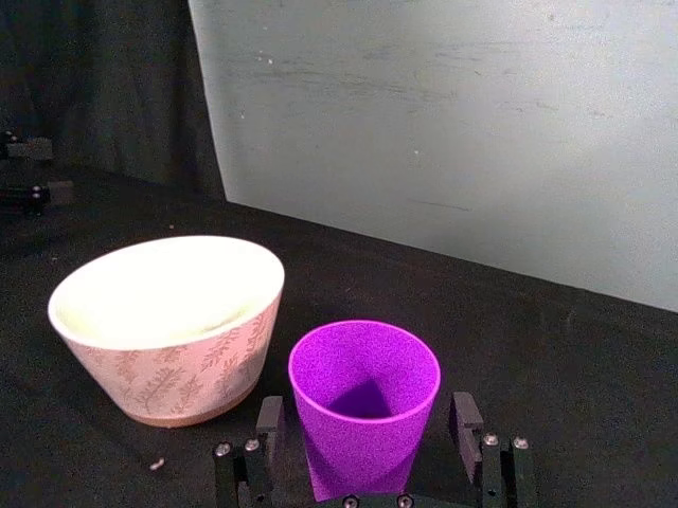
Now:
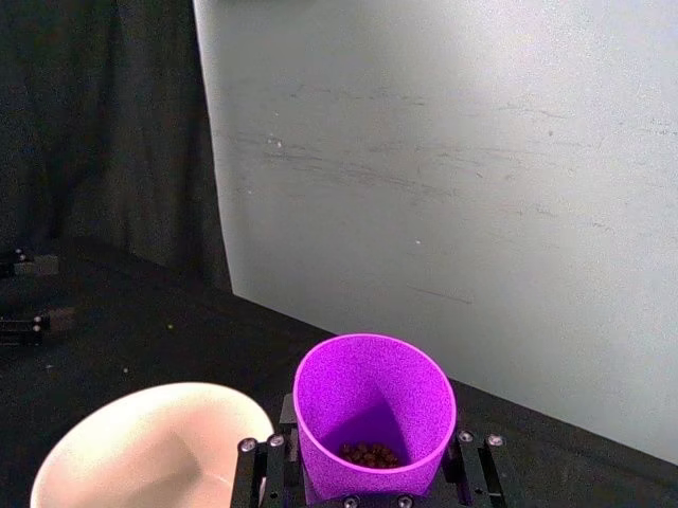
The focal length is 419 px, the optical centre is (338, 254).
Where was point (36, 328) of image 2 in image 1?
[36, 195]
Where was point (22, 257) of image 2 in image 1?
[13, 138]
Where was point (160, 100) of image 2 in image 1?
[142, 17]
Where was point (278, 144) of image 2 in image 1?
[268, 61]
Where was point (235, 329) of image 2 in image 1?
[235, 227]
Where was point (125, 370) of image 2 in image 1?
hidden
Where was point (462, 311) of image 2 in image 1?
[462, 220]
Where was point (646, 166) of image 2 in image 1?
[653, 43]
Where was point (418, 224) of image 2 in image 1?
[416, 133]
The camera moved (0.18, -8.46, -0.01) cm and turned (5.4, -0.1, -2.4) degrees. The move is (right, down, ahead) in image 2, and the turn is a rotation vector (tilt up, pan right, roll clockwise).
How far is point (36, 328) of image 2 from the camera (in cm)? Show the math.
In image 1: (36, 195)
Lens distortion: small
Corrected for the turn = (36, 195) rotated by (-5.4, 0.1, 2.4) degrees = (42, 223)
Parallax in y = 223 - 328 = -105 px
Pixels from centre = 223 - 254 = -31 px
Depth = (focal length × move down - pixels from centre × move ahead) / parallax = (419 × (-8.46) - (-31) × (-0.01)) / (-105) = (-3544.74 - 0.31) / (-105) = -3545.05 / (-105) = 33.8 cm
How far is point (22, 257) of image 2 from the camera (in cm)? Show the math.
In image 1: (13, 138)
Lens distortion: small
Corrected for the turn = (13, 138) rotated by (-5.4, 0.1, 2.4) degrees = (26, 167)
Parallax in y = 167 - 257 = -90 px
Pixels from centre = 167 - 254 = -87 px
Depth = (focal length × move down - pixels from centre × move ahead) / parallax = (419 × (-8.46) - (-87) × (-0.01)) / (-90) = (-3544.74 - 0.87) / (-90) = -3545.61 / (-90) = 39.4 cm
